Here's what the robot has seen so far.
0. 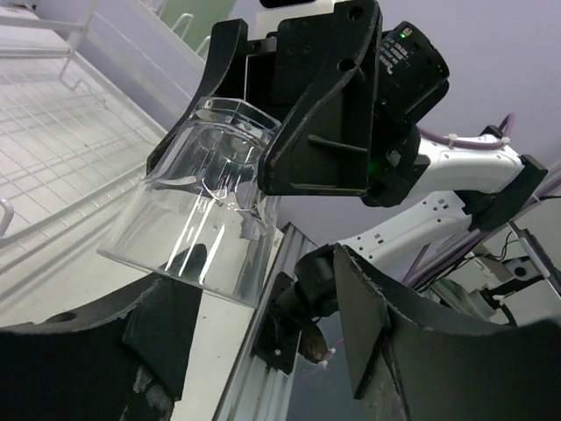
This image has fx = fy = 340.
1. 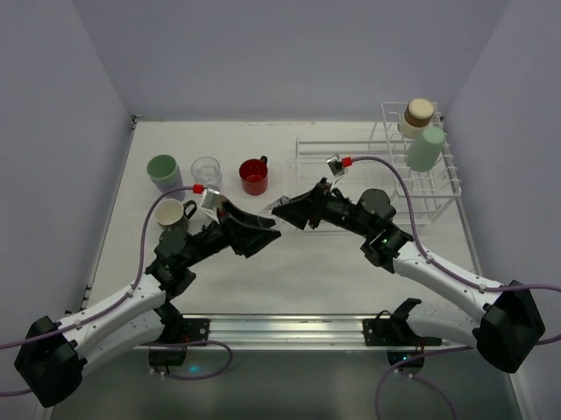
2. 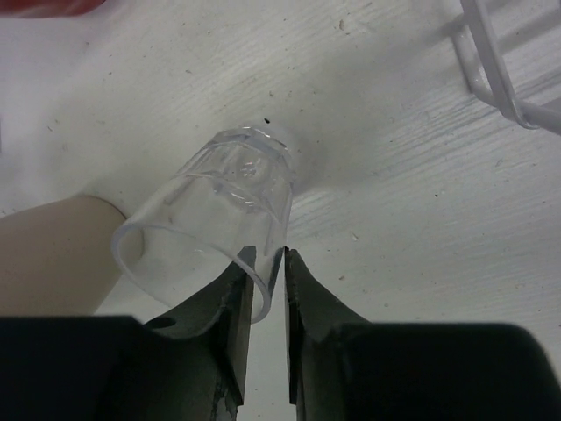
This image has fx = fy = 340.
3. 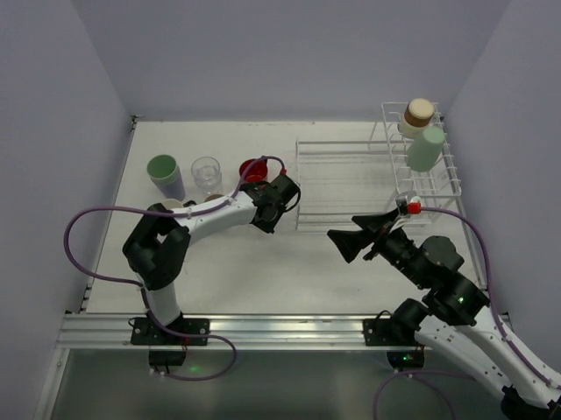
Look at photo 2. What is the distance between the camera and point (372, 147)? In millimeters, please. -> ~167mm
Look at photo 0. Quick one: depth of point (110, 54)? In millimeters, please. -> ~647mm
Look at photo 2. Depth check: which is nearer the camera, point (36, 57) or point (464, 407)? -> point (464, 407)
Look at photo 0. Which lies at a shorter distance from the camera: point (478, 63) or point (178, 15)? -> point (178, 15)
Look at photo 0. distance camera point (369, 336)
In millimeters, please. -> ~98mm
